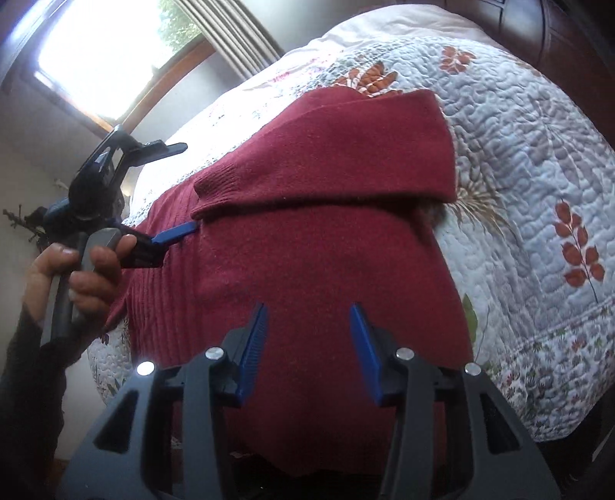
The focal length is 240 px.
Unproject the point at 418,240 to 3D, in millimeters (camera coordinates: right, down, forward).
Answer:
(96, -11, 194)

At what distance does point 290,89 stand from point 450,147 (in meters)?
0.709

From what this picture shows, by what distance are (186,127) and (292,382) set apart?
140.4 centimetres

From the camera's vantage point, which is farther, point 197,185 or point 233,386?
point 197,185

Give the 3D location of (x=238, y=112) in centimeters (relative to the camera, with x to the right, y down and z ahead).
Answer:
(-29.8, -59.1, 83.1)

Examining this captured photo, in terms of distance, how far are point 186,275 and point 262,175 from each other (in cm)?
13.5

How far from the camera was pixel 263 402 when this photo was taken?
0.169 meters

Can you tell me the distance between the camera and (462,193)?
0.762ft

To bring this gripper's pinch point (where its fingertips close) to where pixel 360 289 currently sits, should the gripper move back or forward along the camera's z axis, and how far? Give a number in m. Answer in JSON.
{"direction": "forward", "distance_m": 0.047}

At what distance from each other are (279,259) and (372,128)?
6.62 inches

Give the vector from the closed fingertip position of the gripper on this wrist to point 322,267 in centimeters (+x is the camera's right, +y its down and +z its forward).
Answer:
(0.9, -2.5, 5.9)

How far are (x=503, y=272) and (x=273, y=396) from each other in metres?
0.262

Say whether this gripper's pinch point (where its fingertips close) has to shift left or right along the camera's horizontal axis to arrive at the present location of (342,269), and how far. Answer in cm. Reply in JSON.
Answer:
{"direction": "right", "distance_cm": 2.5}

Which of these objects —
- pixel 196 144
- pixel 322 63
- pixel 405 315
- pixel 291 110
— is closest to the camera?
pixel 405 315

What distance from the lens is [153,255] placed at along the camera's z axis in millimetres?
232

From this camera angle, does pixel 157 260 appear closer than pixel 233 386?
No

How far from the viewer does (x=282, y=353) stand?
17.5cm

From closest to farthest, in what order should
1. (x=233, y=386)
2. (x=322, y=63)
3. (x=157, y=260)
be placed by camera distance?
(x=233, y=386) → (x=157, y=260) → (x=322, y=63)

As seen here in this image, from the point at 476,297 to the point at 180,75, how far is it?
2096 millimetres

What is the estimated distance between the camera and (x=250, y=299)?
0.645 ft

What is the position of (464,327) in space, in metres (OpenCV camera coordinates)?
(0.128, 0.062, 0.157)

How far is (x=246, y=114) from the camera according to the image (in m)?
0.790

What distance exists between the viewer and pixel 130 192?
199.2 cm

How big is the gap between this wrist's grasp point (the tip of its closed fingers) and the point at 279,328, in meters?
0.063

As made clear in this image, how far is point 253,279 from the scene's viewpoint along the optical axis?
20.1 cm

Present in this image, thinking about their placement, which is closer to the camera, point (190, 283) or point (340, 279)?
point (340, 279)

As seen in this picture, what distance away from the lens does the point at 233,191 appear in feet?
0.780
